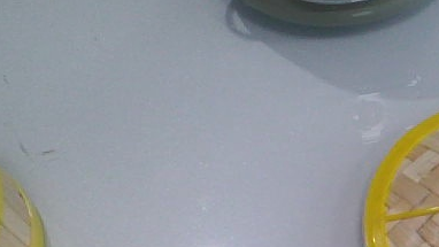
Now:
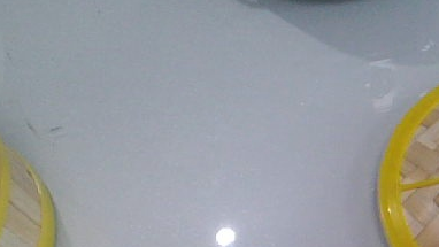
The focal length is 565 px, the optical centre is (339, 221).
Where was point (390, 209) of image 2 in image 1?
[374, 239]
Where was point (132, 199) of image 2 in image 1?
[122, 223]
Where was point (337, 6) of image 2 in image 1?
[328, 40]
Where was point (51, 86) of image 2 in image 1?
[45, 110]
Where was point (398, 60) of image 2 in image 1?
[385, 94]
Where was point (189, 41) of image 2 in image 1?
[183, 70]
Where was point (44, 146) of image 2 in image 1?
[36, 168]
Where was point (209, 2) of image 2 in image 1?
[204, 33]
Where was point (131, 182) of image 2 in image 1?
[121, 206]
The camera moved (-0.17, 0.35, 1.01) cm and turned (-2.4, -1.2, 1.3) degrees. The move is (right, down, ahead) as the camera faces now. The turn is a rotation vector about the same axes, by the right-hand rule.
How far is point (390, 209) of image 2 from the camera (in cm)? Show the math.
In image 1: (374, 239)
Lens distortion: small
Corrected for the turn = (374, 239) rotated by (2.4, 1.2, -1.3) degrees = (386, 214)
Shift in y = 214 − 209 = 5 px, too small to triangulate
Depth ≈ 36.5 cm
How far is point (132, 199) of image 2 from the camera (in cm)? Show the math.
In image 1: (122, 223)
Lens distortion: small
Corrected for the turn = (122, 223) rotated by (2.4, 1.2, -1.3) degrees = (135, 204)
Shift in y = 204 − 199 = 5 px, too small to triangulate
Depth ≈ 41.6 cm
